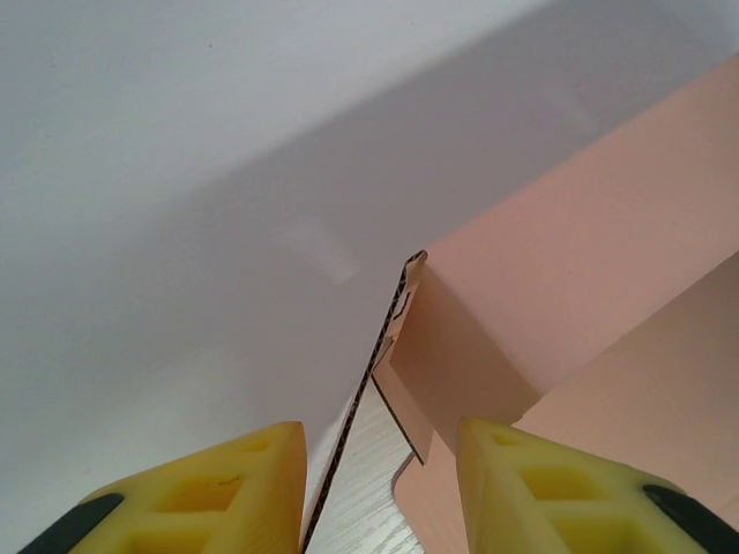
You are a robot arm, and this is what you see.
Query: Nearer to camera: the spot at <350, 21>, or the spot at <88, 375>?
Result: Between the spot at <350, 21> and the spot at <88, 375>, the lens is nearest to the spot at <88, 375>.
Query: Estimate depth: the spot at <92, 456>. A rough figure will do.
Result: Seen from the camera, the spot at <92, 456> lies at a depth of 17 centimetres.
Query: If I'm looking through this camera, how far away is the spot at <275, 204>? A rough figure will do.
Result: The estimated depth of the spot at <275, 204> from the camera is 19 centimetres.
Query: What's the distance to the spot at <215, 297> from the camera position? A rough figure will do.
Result: The scene depth at the spot at <215, 297> is 18 centimetres.
Query: Guess how far the spot at <128, 352> is from the lens. A rough figure will do.
Result: From the lens, the spot at <128, 352> is about 18 centimetres away.
Query: how far between the spot at <350, 21> and the spot at <128, 352>
A rough figure will do.
Result: The distance of the spot at <350, 21> from the spot at <128, 352> is about 17 centimetres.
